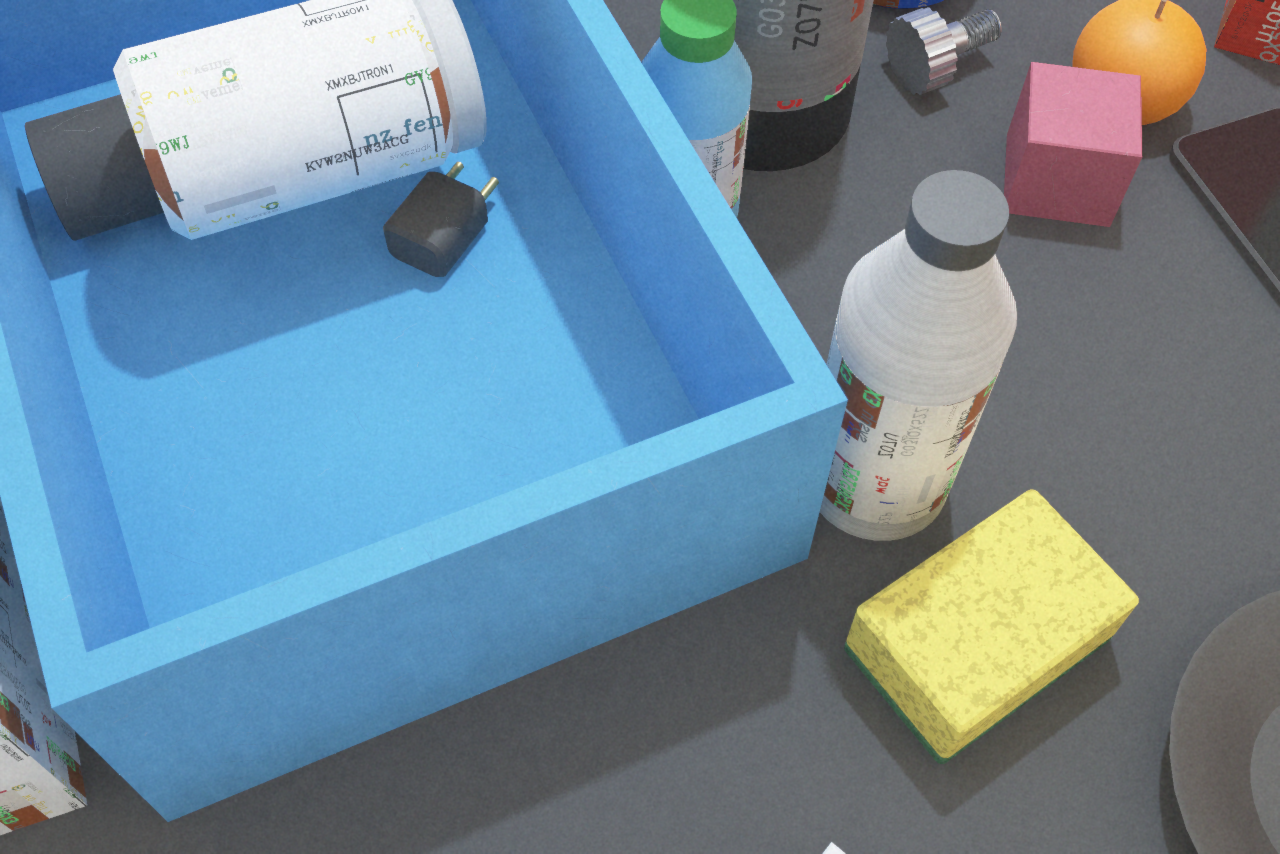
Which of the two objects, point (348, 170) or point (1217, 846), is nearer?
point (1217, 846)

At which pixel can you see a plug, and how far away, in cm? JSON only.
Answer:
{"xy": [437, 221], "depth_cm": 61.8}

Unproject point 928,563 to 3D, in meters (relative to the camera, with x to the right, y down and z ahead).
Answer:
(0.107, 0.051, 0.522)

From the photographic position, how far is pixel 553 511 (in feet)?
1.446

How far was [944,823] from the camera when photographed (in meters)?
0.512

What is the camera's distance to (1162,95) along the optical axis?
65.0 cm

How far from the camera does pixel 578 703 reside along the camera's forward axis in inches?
21.01

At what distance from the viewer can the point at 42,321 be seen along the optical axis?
0.566m

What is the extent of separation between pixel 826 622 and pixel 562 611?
111 mm

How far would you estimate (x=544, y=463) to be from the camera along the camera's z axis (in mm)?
584

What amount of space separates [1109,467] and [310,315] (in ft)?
1.143

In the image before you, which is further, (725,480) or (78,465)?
(78,465)

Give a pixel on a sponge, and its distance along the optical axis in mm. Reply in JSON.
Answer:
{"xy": [987, 624], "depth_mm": 510}

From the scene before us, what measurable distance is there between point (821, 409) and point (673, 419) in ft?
0.465

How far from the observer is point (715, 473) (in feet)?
1.528

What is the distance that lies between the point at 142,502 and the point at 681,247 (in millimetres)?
242

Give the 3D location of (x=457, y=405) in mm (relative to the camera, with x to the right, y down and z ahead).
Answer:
(-77, -9, 598)

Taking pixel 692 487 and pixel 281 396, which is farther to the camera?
pixel 281 396

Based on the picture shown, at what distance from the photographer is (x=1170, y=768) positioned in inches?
20.58
